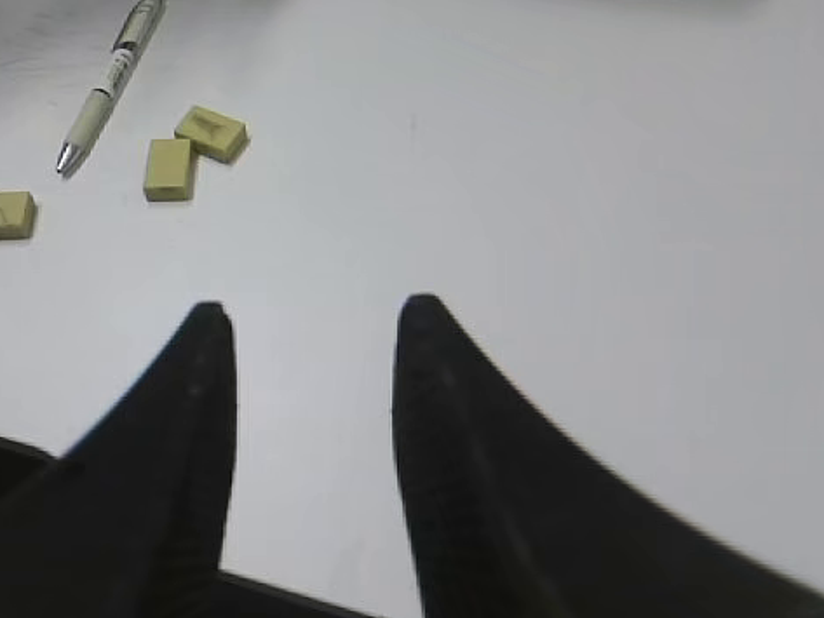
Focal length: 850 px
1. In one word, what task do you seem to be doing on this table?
Tidying
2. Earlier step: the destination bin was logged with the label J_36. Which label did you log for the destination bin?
Label J_36
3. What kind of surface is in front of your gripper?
A smooth, whitish surface
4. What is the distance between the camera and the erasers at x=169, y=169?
about 16 in
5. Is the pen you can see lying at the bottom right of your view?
No, the pen is at the top left of the view.
